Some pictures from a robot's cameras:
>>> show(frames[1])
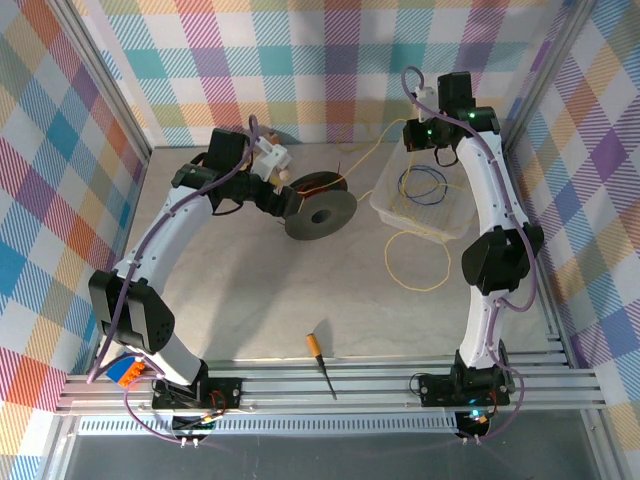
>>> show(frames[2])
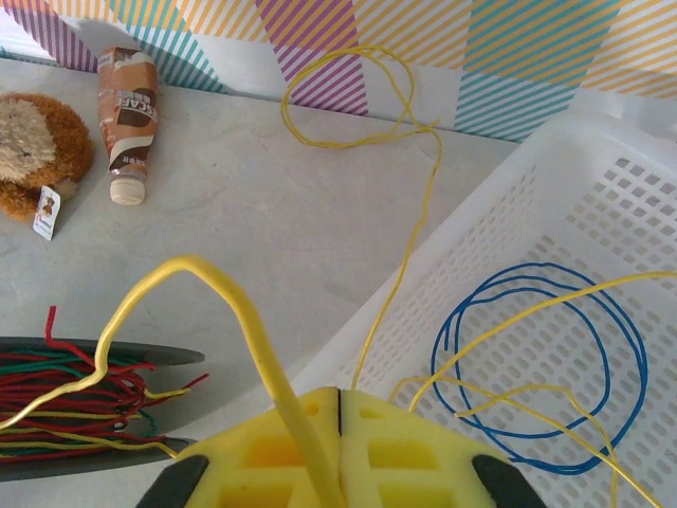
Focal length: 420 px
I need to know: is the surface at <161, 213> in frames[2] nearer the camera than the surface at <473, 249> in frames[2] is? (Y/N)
N

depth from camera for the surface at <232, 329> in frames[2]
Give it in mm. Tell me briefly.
386 mm.

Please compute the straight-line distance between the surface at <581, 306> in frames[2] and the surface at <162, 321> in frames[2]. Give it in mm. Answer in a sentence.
The distance is about 371 mm.

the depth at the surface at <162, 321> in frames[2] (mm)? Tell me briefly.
Looks like 401 mm.

